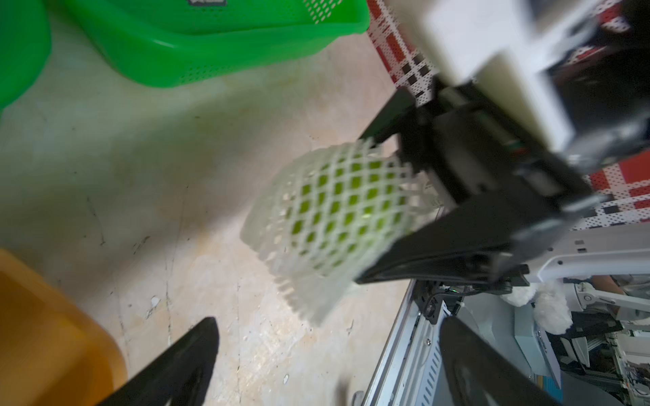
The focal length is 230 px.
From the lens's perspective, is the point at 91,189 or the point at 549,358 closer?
the point at 91,189

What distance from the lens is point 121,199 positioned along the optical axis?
0.613 ft

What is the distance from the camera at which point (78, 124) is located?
18.2 cm

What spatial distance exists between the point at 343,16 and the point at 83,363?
18.65 inches

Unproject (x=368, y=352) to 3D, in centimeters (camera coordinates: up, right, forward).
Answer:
(-19.0, 5.3, 30.6)

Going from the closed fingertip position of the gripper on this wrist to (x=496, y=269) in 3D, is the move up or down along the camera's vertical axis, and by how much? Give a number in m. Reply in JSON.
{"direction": "up", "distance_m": 0.018}

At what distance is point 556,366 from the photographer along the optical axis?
25.48 inches

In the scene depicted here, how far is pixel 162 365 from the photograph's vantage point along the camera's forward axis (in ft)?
0.22

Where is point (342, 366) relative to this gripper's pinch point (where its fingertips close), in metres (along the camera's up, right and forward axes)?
(-0.137, 0.016, 0.180)

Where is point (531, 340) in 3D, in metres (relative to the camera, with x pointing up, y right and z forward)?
(-0.353, 0.544, 0.614)

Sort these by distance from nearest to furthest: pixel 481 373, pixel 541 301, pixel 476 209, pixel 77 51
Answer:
1. pixel 481 373
2. pixel 476 209
3. pixel 77 51
4. pixel 541 301

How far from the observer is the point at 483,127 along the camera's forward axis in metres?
0.12

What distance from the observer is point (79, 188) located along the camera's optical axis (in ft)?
0.57

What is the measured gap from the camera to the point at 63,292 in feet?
0.51

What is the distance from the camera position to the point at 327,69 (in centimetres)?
41.6

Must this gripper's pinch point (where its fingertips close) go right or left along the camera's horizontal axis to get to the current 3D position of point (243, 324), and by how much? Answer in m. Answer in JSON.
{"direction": "left", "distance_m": 0.082}

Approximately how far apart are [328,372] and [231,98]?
322 mm

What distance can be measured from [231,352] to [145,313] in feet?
0.25

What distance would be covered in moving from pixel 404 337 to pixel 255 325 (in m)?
0.25

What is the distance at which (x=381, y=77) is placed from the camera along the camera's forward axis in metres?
0.55

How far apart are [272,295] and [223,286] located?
0.05 meters

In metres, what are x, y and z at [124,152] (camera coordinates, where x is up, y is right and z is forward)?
(0.039, -0.176, 0.196)

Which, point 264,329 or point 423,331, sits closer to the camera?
point 264,329

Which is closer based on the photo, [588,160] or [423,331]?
[588,160]

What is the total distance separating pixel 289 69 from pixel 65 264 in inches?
12.82

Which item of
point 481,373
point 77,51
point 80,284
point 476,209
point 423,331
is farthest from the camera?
point 423,331

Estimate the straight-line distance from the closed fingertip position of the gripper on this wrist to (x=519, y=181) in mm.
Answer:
99
